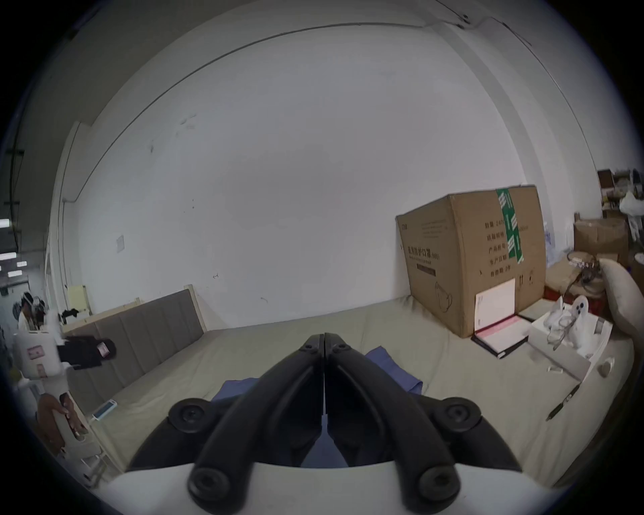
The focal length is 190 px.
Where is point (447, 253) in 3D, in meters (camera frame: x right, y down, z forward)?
(0.440, -0.015, 0.574)

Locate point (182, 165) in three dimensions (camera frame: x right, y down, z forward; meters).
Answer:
(-1.146, -0.765, 1.175)

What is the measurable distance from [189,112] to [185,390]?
2.11 metres

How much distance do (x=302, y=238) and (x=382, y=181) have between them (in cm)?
60.6

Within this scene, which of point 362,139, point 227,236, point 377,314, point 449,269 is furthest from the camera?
point 227,236

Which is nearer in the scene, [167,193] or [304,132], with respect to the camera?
[304,132]

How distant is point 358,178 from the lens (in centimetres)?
108.6

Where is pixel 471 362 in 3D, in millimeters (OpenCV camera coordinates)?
(431, 304, 382)

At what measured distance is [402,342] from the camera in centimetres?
62.9

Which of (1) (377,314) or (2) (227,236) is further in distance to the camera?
(2) (227,236)

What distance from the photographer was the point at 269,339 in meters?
0.94

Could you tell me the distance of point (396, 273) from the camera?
1117mm

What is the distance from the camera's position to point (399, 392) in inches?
2.12

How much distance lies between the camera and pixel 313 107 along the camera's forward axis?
1.06 meters

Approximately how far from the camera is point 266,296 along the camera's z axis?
47.02 inches

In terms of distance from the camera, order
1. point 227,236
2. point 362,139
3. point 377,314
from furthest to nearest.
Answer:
point 227,236, point 362,139, point 377,314

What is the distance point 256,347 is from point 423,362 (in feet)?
2.49

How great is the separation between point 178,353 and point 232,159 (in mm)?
1346

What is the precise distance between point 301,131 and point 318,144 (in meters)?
0.16

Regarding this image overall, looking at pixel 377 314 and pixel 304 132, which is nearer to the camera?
pixel 377 314

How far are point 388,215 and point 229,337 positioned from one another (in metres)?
1.25

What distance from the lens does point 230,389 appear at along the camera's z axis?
51.5 cm

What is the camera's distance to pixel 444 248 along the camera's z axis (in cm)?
58.6
